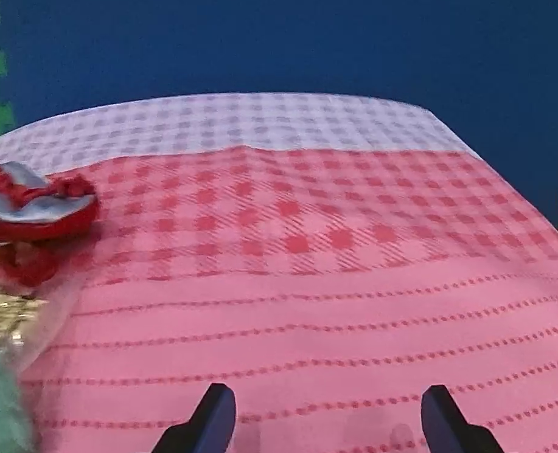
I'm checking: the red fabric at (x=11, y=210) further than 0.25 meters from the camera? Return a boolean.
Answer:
False
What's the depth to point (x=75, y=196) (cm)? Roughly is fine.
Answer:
The camera is 19 centimeters from point (x=75, y=196).
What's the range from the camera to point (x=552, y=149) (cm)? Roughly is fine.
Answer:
Somewhere near 53 centimeters.
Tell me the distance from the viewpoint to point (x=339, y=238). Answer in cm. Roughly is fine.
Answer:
22 centimeters from the camera.
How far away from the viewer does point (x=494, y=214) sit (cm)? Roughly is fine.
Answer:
26 centimeters, roughly.
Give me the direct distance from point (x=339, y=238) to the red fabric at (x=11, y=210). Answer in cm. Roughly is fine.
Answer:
About 18 centimeters apart.
